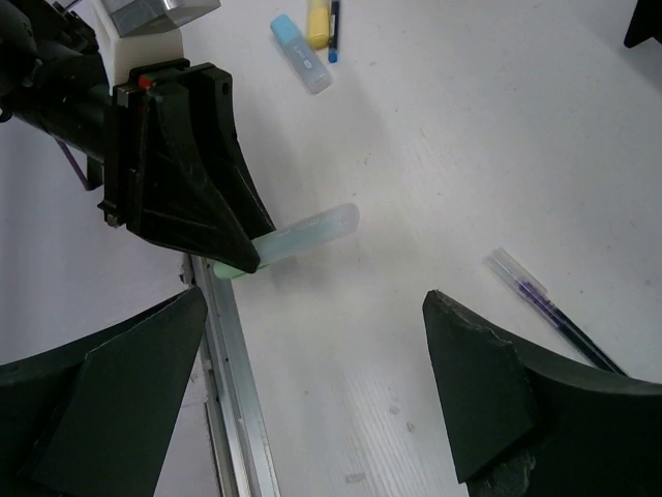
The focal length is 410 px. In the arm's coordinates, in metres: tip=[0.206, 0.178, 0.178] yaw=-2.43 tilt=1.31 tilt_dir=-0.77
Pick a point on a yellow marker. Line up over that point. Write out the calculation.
Yellow marker: at (321, 35)
Where the gripper would land: (397, 363)
Error right in the picture ≈ -0.054 m
Error up in the picture ≈ 0.329 m
Picture right, in the arm's axes = (cos(yaw), sin(yaw)) = (cos(-2.43), sin(-2.43)) = (-0.757, -0.653)
Picture up, in the arm's axes = (-sin(yaw), cos(yaw)) = (0.653, -0.757)
Move = error right · picture right + error up · picture up = -0.054 · (-0.757, -0.653) + 0.329 · (0.653, -0.757) = (0.256, -0.214) m
Goal = tip + move = (0.206, 0.178) + (0.256, -0.214) = (0.462, -0.036) m
Distance to move = √(0.256² + (-0.214)²) = 0.334 m
Lined up already (within 0.02 m)? 0.334 ≥ 0.02, so no
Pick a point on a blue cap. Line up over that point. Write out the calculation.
Blue cap: at (283, 28)
Where the gripper would land: (397, 363)
Error right in the picture ≈ -0.097 m
Error up in the picture ≈ 0.354 m
Picture right, in the arm's axes = (cos(yaw), sin(yaw)) = (cos(-2.43), sin(-2.43)) = (-0.757, -0.653)
Picture up, in the arm's axes = (-sin(yaw), cos(yaw)) = (0.653, -0.757)
Move = error right · picture right + error up · picture up = -0.097 · (-0.757, -0.653) + 0.354 · (0.653, -0.757) = (0.305, -0.205) m
Goal = tip + move = (0.206, 0.178) + (0.305, -0.205) = (0.511, -0.027) m
Distance to move = √(0.305² + (-0.205)²) = 0.367 m
Lined up already (within 0.02 m)? 0.367 ≥ 0.02, so no
